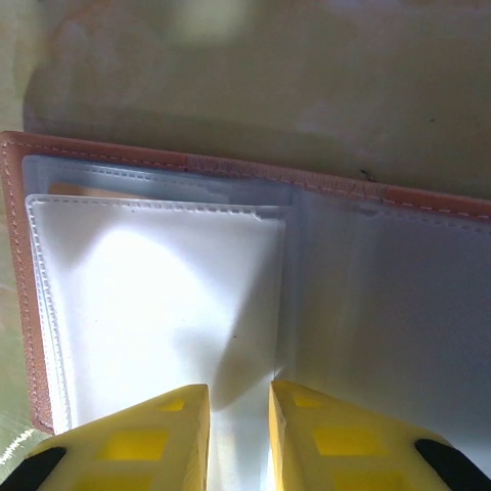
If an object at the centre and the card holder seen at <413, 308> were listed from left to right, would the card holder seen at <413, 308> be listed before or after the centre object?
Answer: after
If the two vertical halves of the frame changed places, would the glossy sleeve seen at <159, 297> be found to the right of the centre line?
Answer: yes
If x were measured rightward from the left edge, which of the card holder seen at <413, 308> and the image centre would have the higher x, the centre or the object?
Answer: the object
